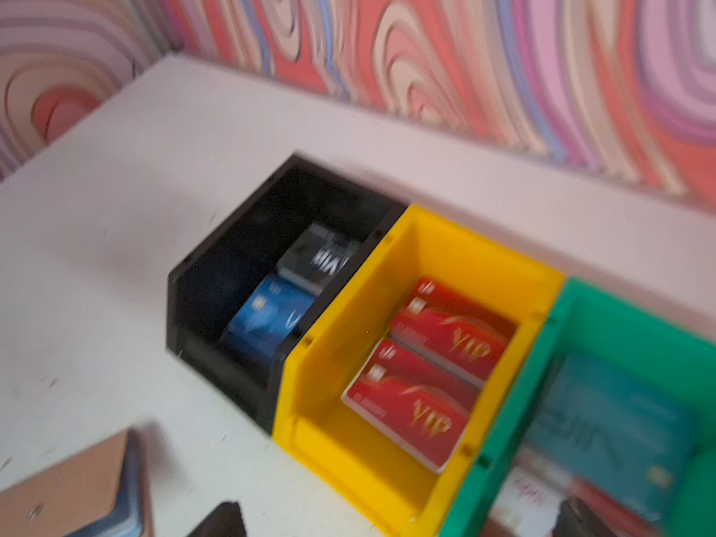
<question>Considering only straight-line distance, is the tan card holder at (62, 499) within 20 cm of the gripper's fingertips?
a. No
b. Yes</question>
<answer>a. No</answer>
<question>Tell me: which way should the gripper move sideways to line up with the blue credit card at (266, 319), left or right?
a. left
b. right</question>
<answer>a. left</answer>
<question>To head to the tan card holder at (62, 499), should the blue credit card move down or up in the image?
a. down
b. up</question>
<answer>a. down</answer>
